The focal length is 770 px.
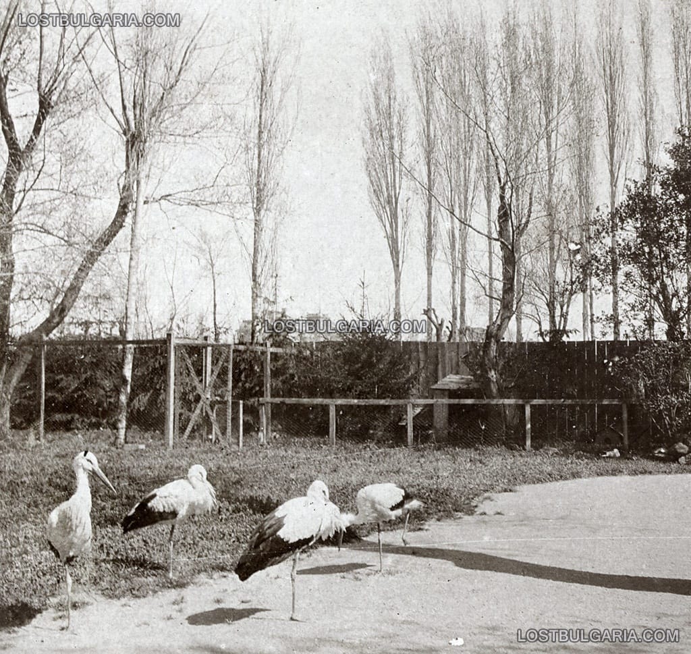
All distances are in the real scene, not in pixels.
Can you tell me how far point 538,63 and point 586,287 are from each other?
586cm

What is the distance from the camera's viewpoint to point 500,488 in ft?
32.2

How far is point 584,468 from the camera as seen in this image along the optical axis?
39.2 ft

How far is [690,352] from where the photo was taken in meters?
13.4

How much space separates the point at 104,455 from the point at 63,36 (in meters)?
7.76

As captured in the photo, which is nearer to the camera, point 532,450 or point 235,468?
point 235,468

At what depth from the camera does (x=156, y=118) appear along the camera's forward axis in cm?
1332

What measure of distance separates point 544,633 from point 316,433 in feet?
32.2

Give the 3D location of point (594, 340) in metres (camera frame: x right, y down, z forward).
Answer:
(5.15, 0.28, 15.96)

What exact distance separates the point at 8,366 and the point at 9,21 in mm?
5904

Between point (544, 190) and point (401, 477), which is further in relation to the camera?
point (544, 190)

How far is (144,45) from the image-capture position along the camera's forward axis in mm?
13055

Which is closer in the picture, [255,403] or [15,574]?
[15,574]

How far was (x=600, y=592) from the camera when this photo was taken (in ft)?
17.4

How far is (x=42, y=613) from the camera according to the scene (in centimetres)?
477

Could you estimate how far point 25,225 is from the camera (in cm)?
1177

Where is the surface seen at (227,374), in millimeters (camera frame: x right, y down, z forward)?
(-2182, 883, 14188)

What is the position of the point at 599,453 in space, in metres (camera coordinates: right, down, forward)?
(4.54, 2.27, 13.77)

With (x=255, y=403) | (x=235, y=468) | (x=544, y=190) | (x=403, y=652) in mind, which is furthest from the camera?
(x=544, y=190)

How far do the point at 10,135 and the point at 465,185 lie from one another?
1437 cm

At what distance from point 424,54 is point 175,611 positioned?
12.5 m

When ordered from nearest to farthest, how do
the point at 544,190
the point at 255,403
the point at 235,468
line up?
the point at 235,468, the point at 255,403, the point at 544,190

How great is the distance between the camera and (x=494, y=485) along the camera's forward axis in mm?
9977
